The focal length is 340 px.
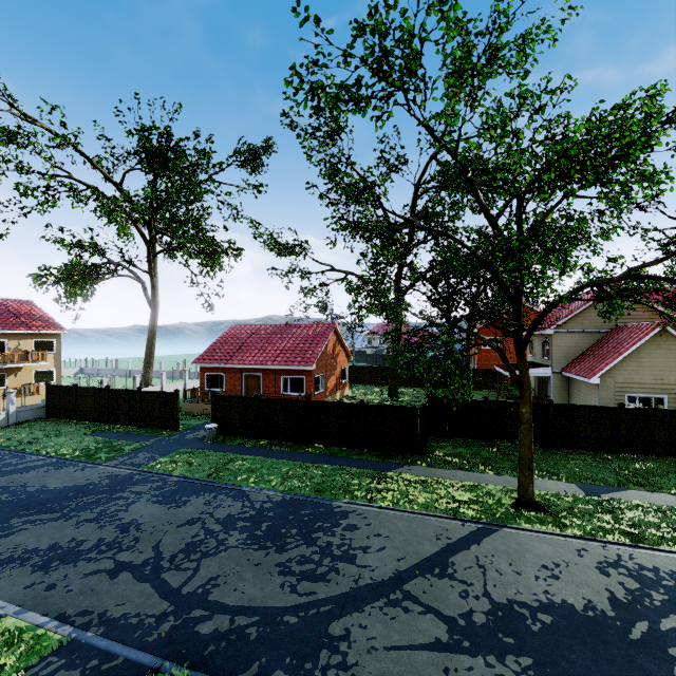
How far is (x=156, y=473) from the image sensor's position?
14.9 m

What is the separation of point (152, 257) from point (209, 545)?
1366 inches

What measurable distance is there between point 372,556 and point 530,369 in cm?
2172

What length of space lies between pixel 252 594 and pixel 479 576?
18.2 ft

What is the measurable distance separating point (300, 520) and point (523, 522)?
7158 mm

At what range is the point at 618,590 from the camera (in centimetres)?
798

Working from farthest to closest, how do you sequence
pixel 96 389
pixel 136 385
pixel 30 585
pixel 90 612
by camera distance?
pixel 136 385
pixel 96 389
pixel 30 585
pixel 90 612

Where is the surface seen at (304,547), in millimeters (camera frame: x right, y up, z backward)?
(-947, -5971, -9625)

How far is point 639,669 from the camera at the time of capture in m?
6.10

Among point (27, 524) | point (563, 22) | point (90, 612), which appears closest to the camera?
point (90, 612)

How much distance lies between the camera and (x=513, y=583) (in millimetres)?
8219

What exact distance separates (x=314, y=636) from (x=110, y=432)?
1984 cm

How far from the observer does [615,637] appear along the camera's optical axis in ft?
22.1

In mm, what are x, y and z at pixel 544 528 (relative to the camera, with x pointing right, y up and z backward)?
(6463, -5967, -10578)

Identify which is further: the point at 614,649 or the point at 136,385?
the point at 136,385

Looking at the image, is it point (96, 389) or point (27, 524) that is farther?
point (96, 389)

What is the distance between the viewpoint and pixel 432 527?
10664 millimetres

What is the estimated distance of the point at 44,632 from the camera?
22.4 feet

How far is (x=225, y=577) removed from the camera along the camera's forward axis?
332 inches

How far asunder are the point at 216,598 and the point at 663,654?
29.7 feet

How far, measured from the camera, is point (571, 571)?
8.63m

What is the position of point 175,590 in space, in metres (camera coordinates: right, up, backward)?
(-3.83, -5.98, -7.99)

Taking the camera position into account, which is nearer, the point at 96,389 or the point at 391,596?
the point at 391,596
